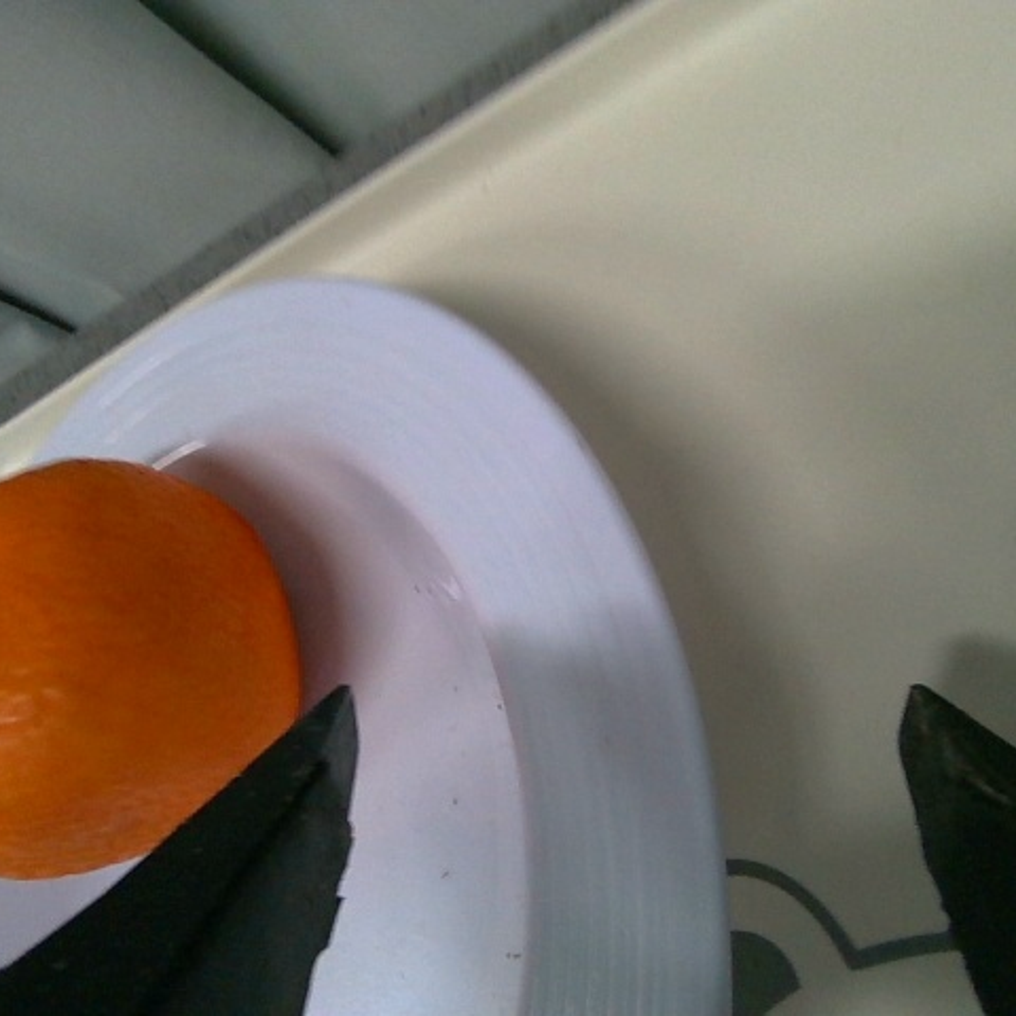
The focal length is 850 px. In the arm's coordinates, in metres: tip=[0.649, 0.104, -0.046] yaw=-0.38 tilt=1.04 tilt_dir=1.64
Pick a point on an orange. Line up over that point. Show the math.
Orange: at (83, 655)
Where the gripper would land: (655, 718)
Gap right in the picture ≈ -0.075 m
Gap up in the picture ≈ 0.010 m
Picture right, in the arm's axes = (cos(yaw), sin(yaw)) = (cos(-0.38), sin(-0.38)) = (0.929, -0.371)
Picture up, in the arm's axes = (-sin(yaw), cos(yaw)) = (0.371, 0.929)
Move = gap right × picture right + gap up × picture up = -0.075 × (0.929, -0.371) + 0.010 × (0.371, 0.929) = (-0.066, 0.037) m
Target = tip + move = (0.649, 0.104) + (-0.066, 0.037) = (0.583, 0.141) m
Length of the move = √((-0.066)² + 0.037²) = 0.076 m
Lined up before moving (within 0.02 m)? 0.076 ≥ 0.02, so no
